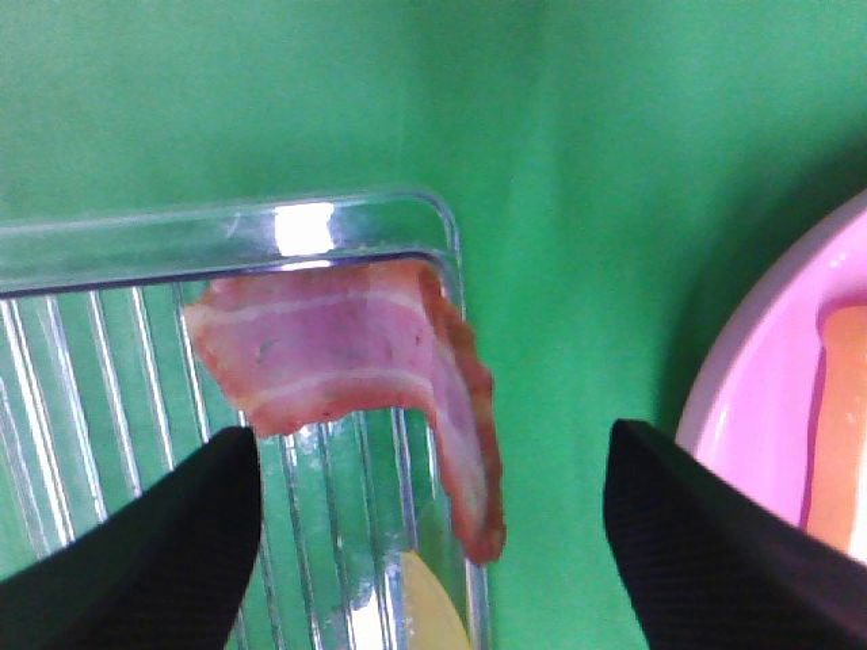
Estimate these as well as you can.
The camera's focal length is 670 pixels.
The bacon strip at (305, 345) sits 70 mm from the gripper's fingertips.
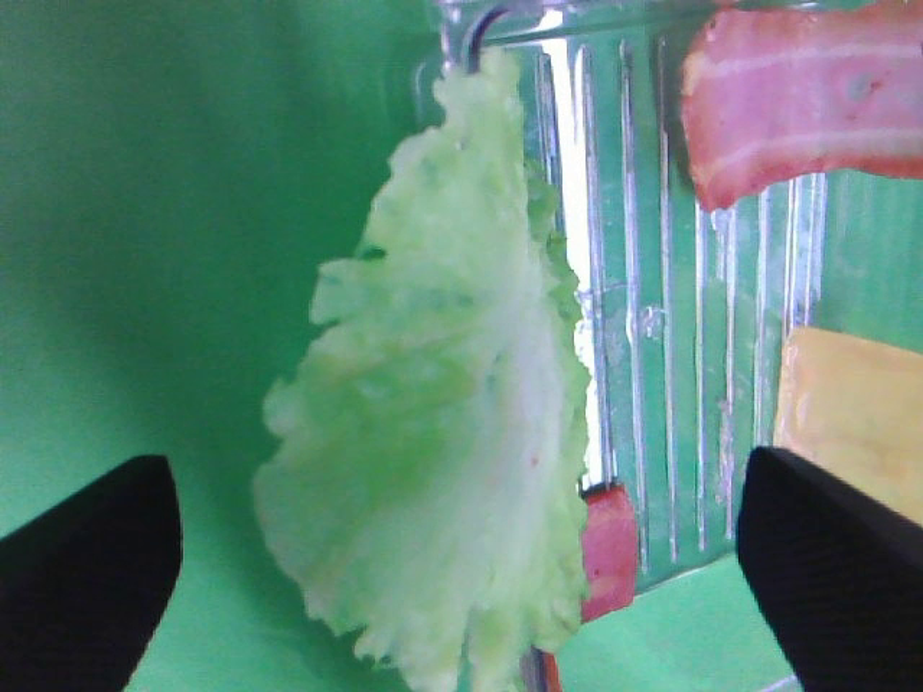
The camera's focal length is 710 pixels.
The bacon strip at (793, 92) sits 144 mm from the gripper's fingertips.
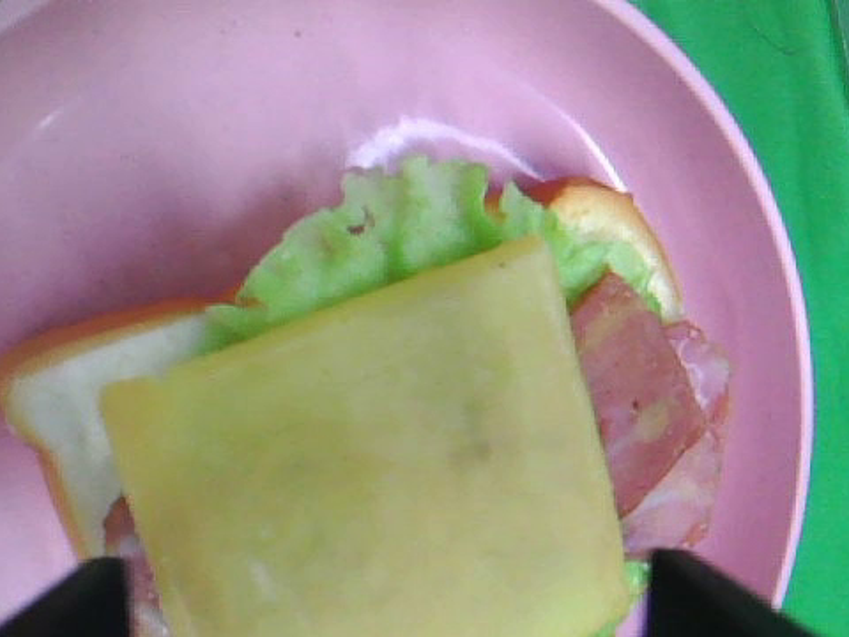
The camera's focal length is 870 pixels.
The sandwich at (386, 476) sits 30 mm from the gripper's fingertips.
